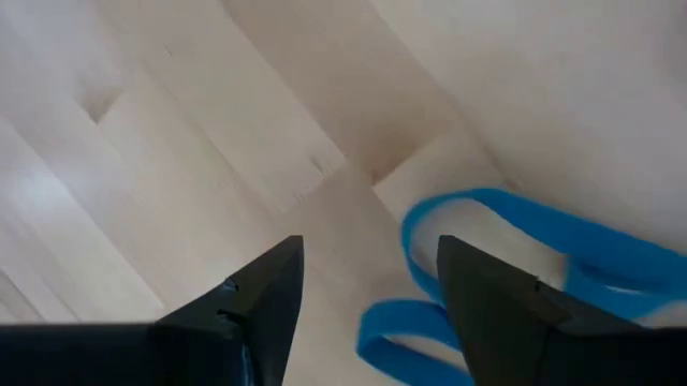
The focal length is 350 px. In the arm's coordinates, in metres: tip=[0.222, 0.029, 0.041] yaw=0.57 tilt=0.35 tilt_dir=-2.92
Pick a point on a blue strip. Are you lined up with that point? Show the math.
Blue strip: at (614, 261)
Spot straight below the gripper: (402, 210)
Error right in the image ≈ 0.081 m
Error up in the image ≈ -0.012 m
Image right, in the arm's axes = (cos(yaw), sin(yaw)) = (cos(0.57), sin(0.57)) = (0.842, 0.540)
Image up, in the arm's axes = (-sin(yaw), cos(yaw)) = (-0.540, 0.842)
Move = error right × image right + error up × image up = 0.081 × (0.842, 0.540) + (-0.012) × (-0.540, 0.842) = (0.075, 0.034) m
Goal = tip + move = (0.222, 0.029) + (0.075, 0.034) = (0.297, 0.063) m
Length of the move = √(0.075² + 0.034²) = 0.082 m
Lined up (within 0.02 m)? 0.082 ≥ 0.02, so no
